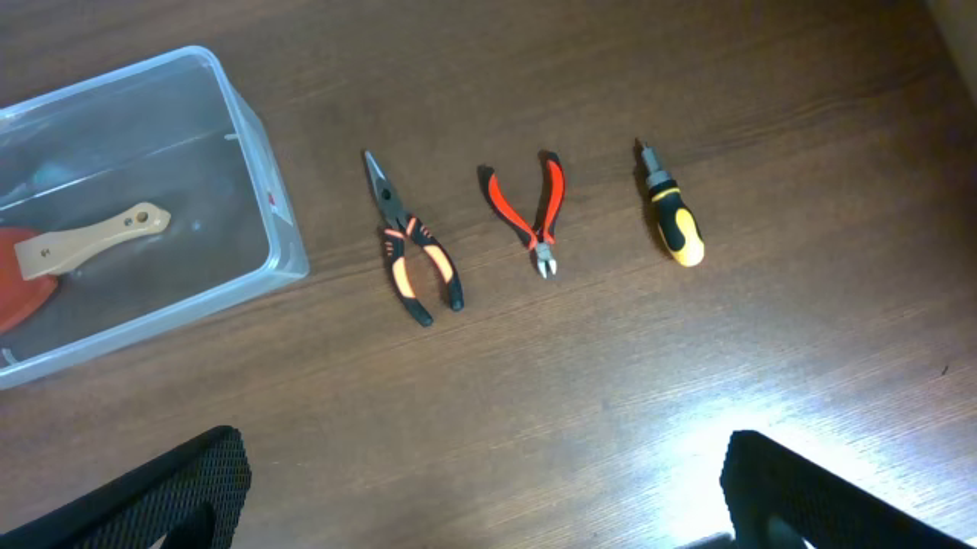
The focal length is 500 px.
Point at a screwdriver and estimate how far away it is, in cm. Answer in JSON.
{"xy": [677, 221], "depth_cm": 42.5}
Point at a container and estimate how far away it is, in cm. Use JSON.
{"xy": [147, 134], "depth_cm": 44.8}
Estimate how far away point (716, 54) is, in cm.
47.4
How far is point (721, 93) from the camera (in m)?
0.468
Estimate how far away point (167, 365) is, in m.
0.436
